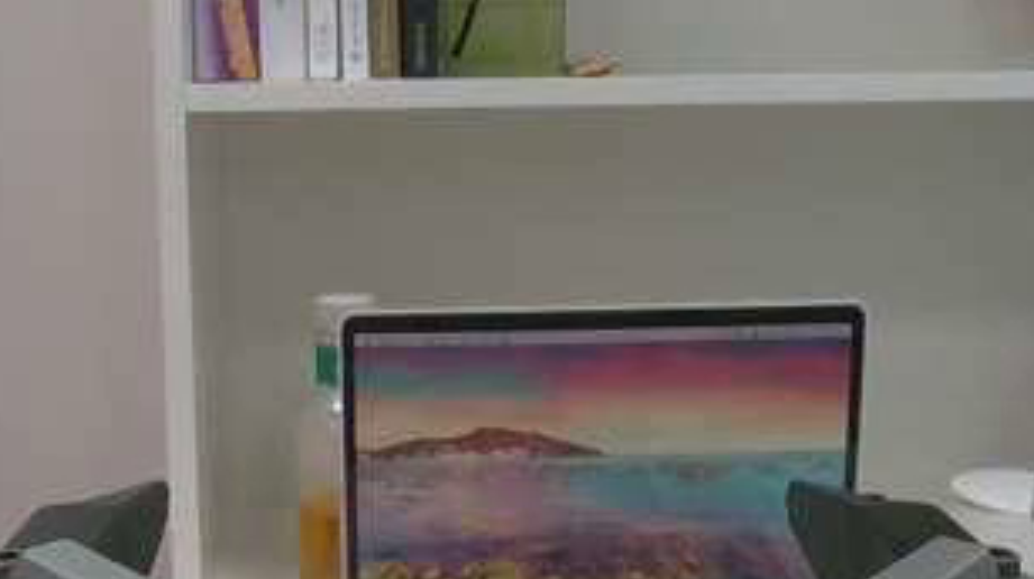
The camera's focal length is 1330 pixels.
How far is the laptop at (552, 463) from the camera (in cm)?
77.2
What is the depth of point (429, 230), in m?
1.076
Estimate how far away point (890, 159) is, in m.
1.095
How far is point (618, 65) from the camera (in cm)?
105.4
